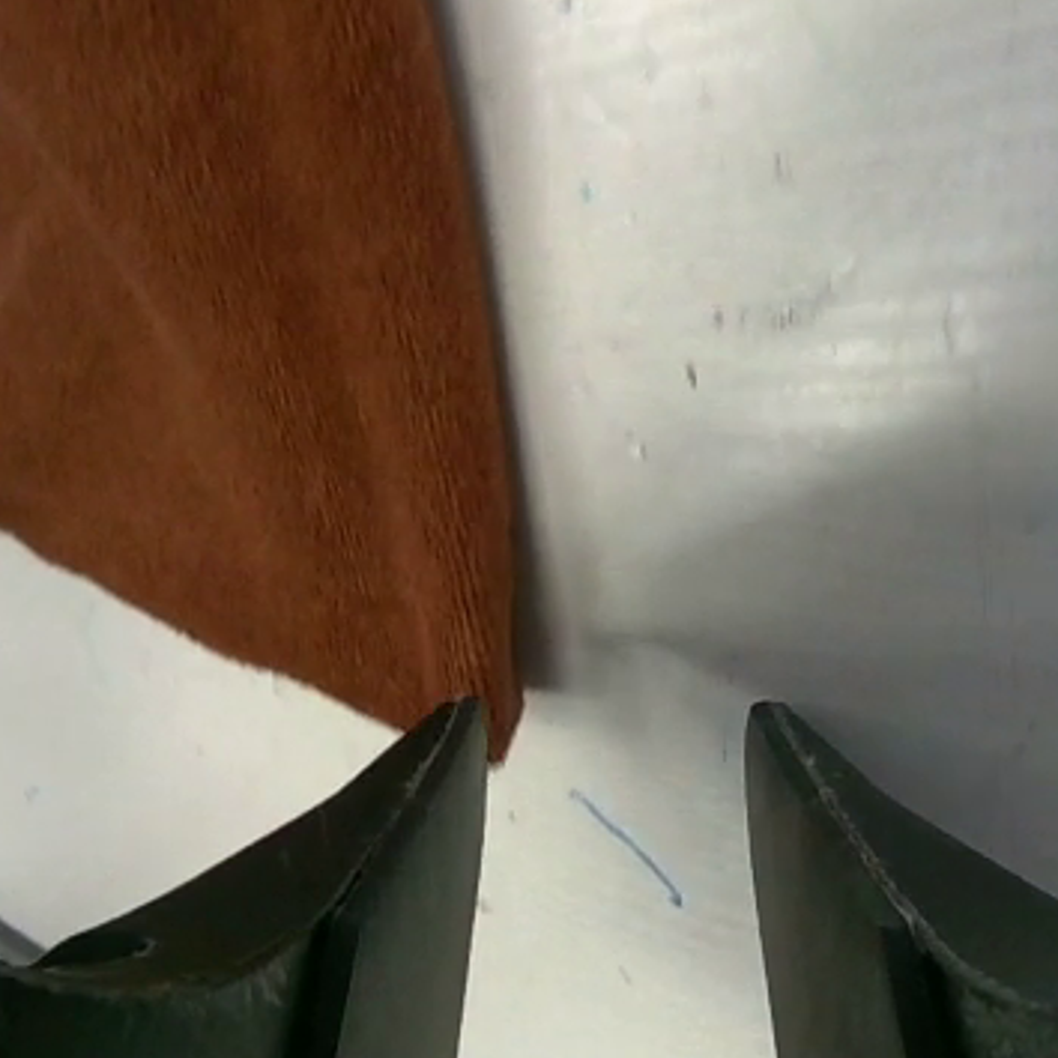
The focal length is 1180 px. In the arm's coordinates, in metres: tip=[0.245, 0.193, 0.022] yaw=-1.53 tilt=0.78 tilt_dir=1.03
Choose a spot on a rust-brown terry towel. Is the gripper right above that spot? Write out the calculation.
Rust-brown terry towel: pixel (127, 94)
Where the gripper would land: (678, 686)
Gap right in the image ≈ -0.077 m
Gap up in the image ≈ 0.071 m
Image right, in the arm's axes = (cos(yaw), sin(yaw)) = (cos(-1.53), sin(-1.53)) = (0.041, -0.999)
Image up, in the arm's axes = (-sin(yaw), cos(yaw)) = (0.999, 0.041)
Move = gap right × image right + gap up × image up = -0.077 × (0.041, -0.999) + 0.071 × (0.999, 0.041) = (0.068, 0.080) m
New position = tip + move = (0.245, 0.193) + (0.068, 0.080) = (0.313, 0.273) m
Length of the move = √(0.068² + 0.080²) = 0.105 m
Lined up (within 0.02 m)? 0.105 ≥ 0.02, so no
